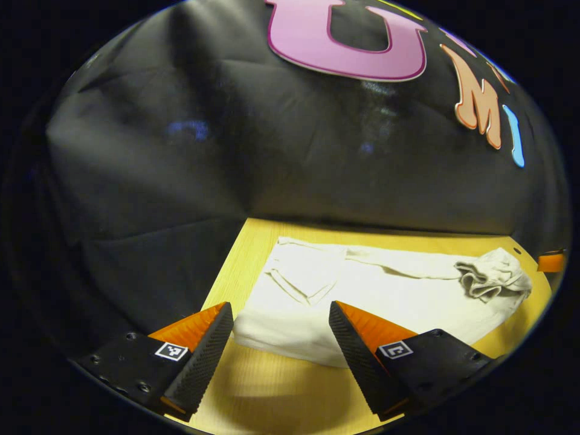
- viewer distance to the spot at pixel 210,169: 31.4 cm
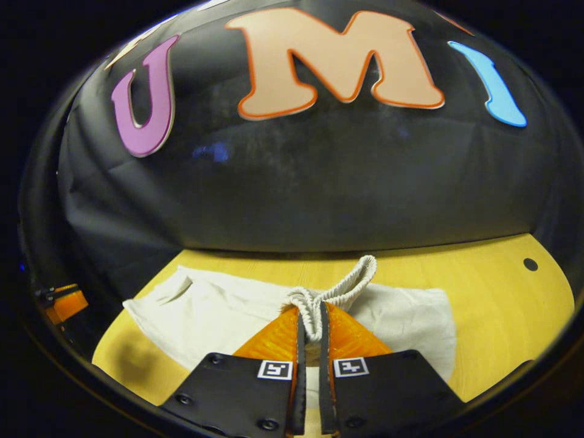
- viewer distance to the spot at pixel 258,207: 37.7 cm
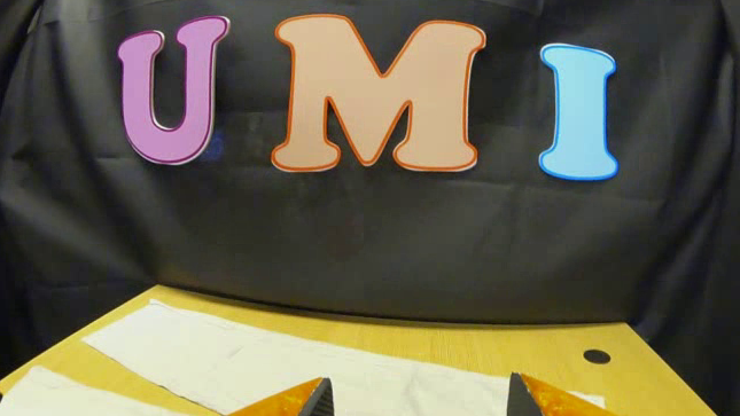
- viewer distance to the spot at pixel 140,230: 59.0 cm
